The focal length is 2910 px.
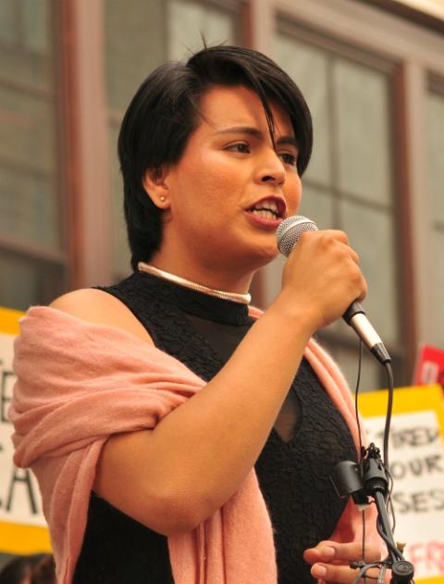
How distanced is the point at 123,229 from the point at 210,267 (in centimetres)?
891

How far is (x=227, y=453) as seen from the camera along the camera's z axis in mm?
5262

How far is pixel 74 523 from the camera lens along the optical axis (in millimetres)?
5492

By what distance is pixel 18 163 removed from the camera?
46.6 feet

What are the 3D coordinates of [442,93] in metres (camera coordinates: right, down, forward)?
(1.43, -1.28, 18.84)

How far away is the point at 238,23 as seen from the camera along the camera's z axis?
55.0 ft

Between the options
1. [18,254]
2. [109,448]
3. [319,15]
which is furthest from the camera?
[319,15]

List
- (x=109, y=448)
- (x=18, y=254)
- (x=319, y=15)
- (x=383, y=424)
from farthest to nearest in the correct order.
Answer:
(x=319, y=15)
(x=18, y=254)
(x=383, y=424)
(x=109, y=448)

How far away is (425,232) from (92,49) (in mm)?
3739

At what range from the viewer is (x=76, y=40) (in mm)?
14880

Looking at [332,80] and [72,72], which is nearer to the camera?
[72,72]

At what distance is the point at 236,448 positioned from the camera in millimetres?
5269

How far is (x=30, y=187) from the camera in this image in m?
14.3

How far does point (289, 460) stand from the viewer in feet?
18.8

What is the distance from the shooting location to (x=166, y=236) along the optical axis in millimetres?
6118

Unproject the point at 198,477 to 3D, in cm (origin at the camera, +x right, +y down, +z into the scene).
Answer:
(-4, 33, 525)

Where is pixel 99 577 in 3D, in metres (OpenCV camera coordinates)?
(-0.23, 0.54, 5.55)

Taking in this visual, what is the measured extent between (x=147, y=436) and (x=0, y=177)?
870 centimetres

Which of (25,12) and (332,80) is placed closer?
(25,12)

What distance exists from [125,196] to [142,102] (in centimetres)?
24

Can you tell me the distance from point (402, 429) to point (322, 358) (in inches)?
225

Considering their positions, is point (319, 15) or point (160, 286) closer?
point (160, 286)

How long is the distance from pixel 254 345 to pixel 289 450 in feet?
1.38
